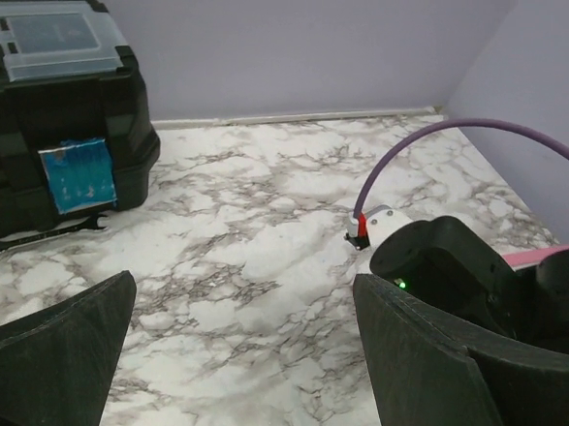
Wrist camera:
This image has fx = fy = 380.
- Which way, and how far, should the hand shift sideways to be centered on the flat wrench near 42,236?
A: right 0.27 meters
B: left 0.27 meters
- B
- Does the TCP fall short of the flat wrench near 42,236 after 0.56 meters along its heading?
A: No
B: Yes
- A
